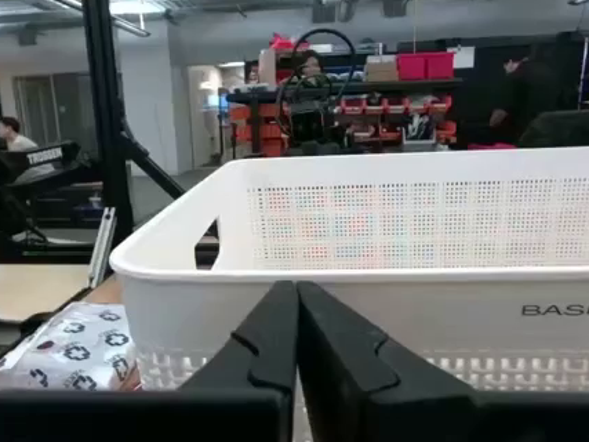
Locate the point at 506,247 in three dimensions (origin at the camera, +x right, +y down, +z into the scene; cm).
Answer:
(17.5, 2.2, 39.0)

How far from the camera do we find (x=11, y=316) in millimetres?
566

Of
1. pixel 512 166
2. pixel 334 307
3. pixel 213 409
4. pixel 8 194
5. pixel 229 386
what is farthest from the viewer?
pixel 8 194

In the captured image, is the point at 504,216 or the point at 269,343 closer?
the point at 269,343

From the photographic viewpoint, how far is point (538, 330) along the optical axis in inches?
5.49

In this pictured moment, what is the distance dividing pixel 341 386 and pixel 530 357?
0.328 feet

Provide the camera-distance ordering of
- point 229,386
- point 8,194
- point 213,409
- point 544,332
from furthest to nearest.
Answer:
point 8,194 > point 544,332 > point 229,386 > point 213,409

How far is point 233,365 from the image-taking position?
6.4 cm

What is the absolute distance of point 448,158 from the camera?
385 mm

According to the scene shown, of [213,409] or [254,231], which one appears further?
[254,231]

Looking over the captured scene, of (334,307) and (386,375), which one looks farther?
(334,307)

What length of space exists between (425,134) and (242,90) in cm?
100.4

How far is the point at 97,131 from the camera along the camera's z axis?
2.340ft

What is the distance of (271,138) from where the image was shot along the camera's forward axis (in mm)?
2419

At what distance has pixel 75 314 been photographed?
0.472m

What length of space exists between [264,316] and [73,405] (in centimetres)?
5.0

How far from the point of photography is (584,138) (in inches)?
97.42

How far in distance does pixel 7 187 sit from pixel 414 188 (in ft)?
2.313

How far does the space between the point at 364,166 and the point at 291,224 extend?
3.13 inches

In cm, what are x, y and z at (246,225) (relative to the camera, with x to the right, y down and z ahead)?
(-4.2, 0.4, 38.2)

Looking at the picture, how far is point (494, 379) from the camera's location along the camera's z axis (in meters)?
0.144

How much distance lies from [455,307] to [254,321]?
0.259ft

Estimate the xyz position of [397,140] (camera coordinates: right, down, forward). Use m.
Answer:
(0.474, -0.376, 2.141)
